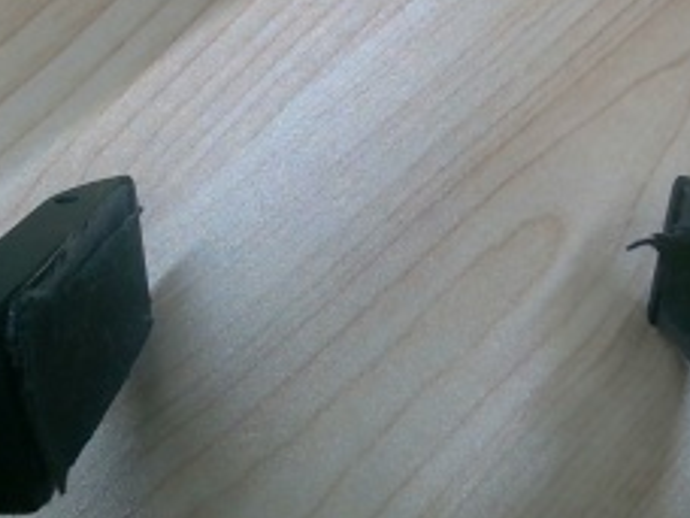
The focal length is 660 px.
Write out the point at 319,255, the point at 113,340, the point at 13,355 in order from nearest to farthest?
the point at 13,355 < the point at 113,340 < the point at 319,255

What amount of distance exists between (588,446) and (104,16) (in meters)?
0.114

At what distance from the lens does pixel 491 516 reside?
0.092m

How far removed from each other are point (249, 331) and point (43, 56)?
6.7cm

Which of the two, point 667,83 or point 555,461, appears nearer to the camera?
point 555,461

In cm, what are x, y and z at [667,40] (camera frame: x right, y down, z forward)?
(6.1, -4.1, 12.2)

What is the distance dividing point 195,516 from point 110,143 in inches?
2.48

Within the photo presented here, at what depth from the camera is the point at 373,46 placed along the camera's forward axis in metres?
0.122

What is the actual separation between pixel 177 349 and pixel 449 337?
0.136 feet

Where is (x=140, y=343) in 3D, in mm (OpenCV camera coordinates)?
(-30, 12, 98)

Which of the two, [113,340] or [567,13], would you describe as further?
[567,13]

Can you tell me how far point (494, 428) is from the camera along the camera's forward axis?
0.314 ft

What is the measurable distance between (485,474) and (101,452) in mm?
55

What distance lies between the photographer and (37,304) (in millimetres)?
63

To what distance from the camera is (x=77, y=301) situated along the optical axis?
0.071m

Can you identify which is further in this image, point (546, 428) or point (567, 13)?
point (567, 13)

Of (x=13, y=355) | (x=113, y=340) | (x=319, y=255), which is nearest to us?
(x=13, y=355)

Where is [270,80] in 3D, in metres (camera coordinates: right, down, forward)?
(-0.014, -0.033, 0.119)

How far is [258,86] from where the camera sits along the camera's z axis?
118 mm

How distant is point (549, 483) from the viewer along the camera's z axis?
0.305ft

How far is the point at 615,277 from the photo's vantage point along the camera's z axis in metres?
0.104

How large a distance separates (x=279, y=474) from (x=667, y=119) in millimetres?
89

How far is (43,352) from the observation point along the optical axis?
0.064 metres
